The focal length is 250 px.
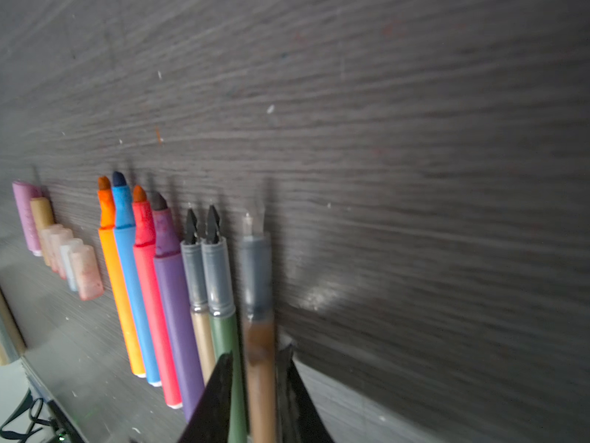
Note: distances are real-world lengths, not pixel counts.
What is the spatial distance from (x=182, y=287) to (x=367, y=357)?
8.0 centimetres

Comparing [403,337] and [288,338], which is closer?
[403,337]

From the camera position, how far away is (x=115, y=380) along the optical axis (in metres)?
0.213

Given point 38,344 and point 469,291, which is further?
point 38,344

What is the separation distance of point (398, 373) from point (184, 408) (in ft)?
0.379

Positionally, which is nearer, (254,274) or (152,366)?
(254,274)

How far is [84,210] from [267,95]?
0.522 ft

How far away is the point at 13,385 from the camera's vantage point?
513 mm

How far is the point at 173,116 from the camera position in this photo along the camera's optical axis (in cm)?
9.4

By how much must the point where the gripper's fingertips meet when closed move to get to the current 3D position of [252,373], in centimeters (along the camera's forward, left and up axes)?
(0.9, 0.3, -0.8)

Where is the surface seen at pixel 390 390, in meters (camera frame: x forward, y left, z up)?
(0.086, -0.030, -0.051)

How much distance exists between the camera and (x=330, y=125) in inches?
2.81

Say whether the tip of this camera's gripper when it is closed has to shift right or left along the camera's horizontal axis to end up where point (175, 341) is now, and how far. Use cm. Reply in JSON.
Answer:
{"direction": "left", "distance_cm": 4.3}

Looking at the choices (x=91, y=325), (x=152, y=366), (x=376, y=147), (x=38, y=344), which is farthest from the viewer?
(x=38, y=344)

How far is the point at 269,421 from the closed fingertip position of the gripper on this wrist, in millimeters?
33

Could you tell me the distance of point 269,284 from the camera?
3.65 inches

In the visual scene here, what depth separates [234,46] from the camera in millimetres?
76

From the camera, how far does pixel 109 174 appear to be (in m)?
0.127

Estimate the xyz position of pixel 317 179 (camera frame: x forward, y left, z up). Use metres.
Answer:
(0.077, -0.006, 0.012)

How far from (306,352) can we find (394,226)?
5.7 cm

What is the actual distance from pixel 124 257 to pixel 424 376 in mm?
134

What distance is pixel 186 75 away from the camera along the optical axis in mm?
87

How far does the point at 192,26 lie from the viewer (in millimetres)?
80

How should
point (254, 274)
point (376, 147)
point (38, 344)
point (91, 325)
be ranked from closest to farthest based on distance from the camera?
point (376, 147)
point (254, 274)
point (91, 325)
point (38, 344)

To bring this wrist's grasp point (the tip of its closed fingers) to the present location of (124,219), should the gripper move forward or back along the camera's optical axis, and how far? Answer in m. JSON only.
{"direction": "forward", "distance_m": 0.020}

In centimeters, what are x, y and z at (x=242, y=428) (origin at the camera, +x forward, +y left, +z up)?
(11.8, 2.6, -9.4)

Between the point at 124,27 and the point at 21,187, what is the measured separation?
171 millimetres
